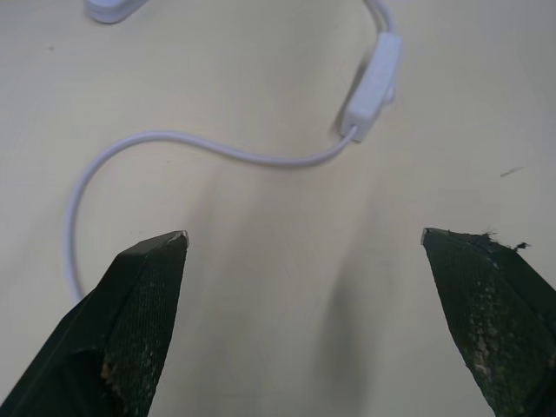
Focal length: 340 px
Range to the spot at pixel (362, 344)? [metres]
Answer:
0.148 m
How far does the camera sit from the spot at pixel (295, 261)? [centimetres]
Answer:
16.3 cm
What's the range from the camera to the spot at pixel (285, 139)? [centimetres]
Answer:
18.8 cm
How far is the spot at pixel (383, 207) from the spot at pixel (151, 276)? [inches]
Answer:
5.1 in
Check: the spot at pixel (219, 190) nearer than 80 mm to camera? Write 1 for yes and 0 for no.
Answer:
0
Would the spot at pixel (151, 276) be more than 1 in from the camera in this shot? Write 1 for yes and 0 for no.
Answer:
1
